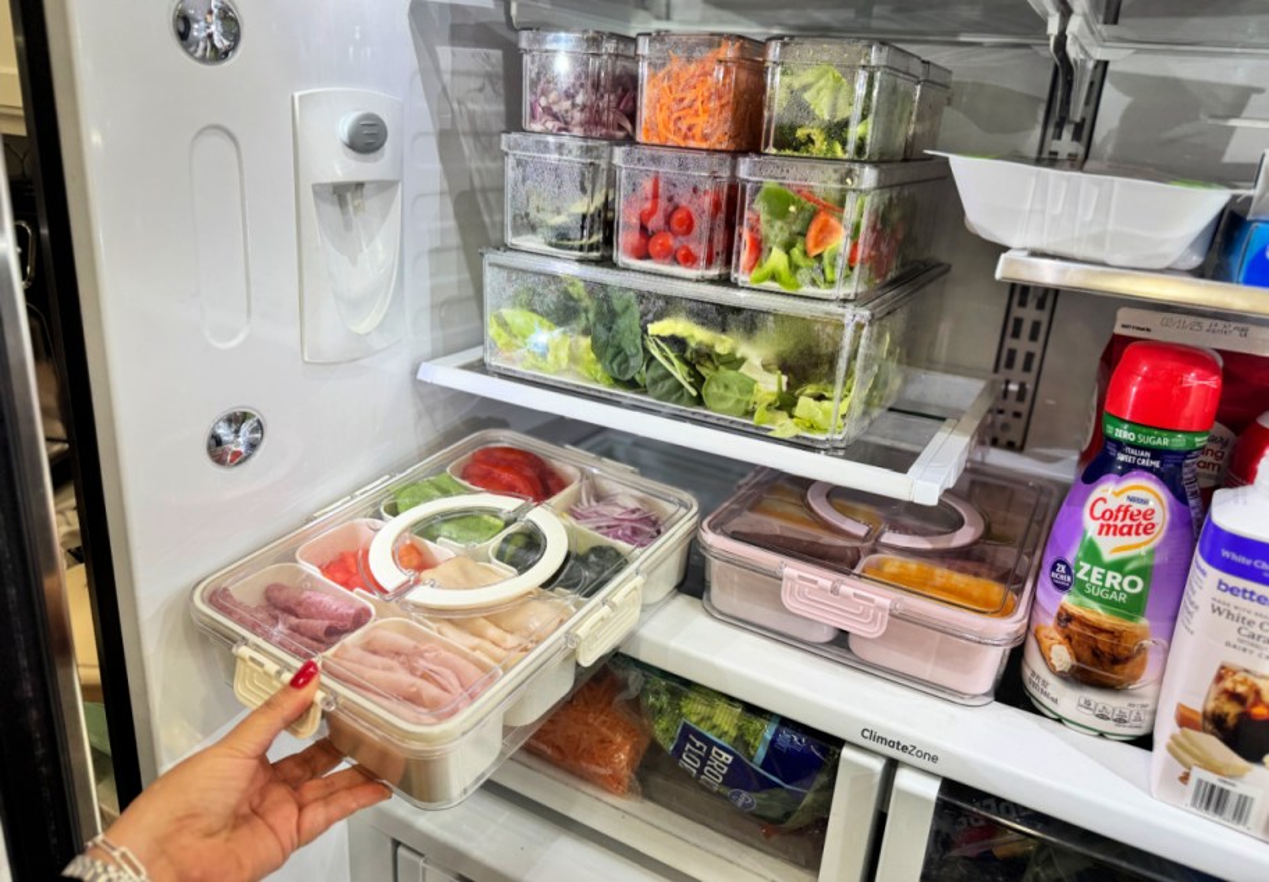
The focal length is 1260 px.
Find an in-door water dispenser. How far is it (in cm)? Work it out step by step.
Position in the image: (348, 223)
Edge pixels: (345, 89), (351, 359)
Size in the image = √((351 − 345)² + (359 − 89)²) = 270 px
Actual size ≈ 18.9 cm
Depth = focal length × actual size / size in the image = 1260 × 18.9 / 270 = 88.2 cm
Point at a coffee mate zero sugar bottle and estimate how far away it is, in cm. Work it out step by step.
Position in the image: (1123, 548)
Edge pixels: (1076, 726), (1176, 345)
Size in the image = √((1176 − 1076)² + (726 − 345)²) = 394 px
Actual size ≈ 24.6 cm
Depth = focal length × actual size / size in the image = 1260 × 24.6 / 394 = 78.7 cm
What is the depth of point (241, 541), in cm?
86.4
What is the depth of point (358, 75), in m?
0.859
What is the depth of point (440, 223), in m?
0.979
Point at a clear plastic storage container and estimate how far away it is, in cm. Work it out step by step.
Position in the image: (454, 603)
Edge pixels: (237, 686), (696, 511)
Size in the image = √((696 − 237)² + (686 − 511)²) = 491 px
Actual size ≈ 32.7 cm
Depth = focal length × actual size / size in the image = 1260 × 32.7 / 491 = 83.9 cm
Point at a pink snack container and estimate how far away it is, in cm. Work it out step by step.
Position in the image: (884, 573)
Edge pixels: (706, 557), (1031, 587)
Size in the image = √((1031 − 706)² + (587 − 557)²) = 326 px
Actual size ≈ 23.0 cm
Depth = focal length × actual size / size in the image = 1260 × 23.0 / 326 = 88.9 cm
